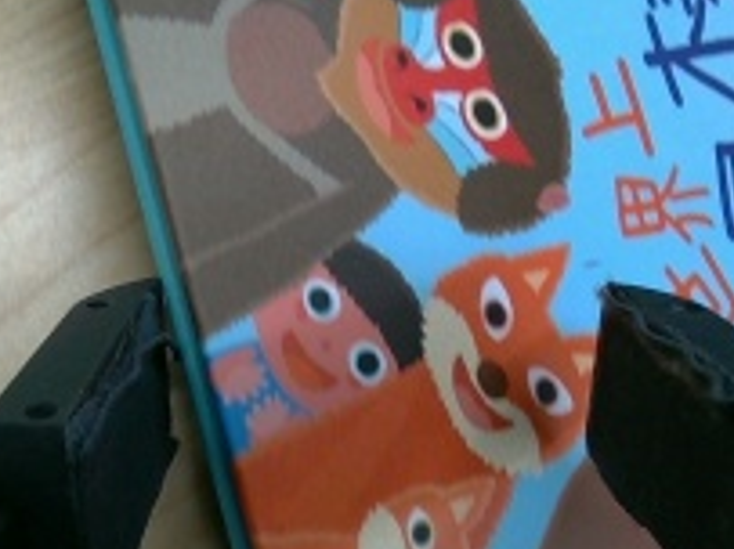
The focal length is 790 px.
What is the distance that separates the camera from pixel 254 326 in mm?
92

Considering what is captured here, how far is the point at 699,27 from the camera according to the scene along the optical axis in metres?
0.154

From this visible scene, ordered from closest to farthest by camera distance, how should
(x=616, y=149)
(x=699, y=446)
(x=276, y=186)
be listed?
(x=699, y=446)
(x=276, y=186)
(x=616, y=149)

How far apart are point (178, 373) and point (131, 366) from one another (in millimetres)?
17

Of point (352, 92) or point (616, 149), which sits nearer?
point (352, 92)

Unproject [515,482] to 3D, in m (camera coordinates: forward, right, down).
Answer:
(0.102, 0.019, 0.027)

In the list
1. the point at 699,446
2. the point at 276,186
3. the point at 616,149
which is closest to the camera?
the point at 699,446

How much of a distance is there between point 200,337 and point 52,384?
23mm

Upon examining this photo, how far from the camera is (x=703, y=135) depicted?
5.64 inches

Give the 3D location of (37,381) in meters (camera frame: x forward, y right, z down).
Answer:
(0.068, -0.030, 0.010)

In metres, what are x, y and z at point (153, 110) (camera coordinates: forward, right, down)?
(0.093, -0.025, -0.019)

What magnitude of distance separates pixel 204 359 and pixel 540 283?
0.050m

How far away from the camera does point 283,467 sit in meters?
0.089

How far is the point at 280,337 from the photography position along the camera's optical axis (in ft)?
0.305

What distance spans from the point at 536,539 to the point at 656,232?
0.179 ft

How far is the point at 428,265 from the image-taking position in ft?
0.341

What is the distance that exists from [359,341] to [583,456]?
0.119 ft

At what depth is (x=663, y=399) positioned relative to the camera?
0.083 metres

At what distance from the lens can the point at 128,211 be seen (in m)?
0.110

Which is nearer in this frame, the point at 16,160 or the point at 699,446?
the point at 699,446

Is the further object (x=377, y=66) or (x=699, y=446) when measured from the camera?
(x=377, y=66)

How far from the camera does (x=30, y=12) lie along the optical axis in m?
0.110
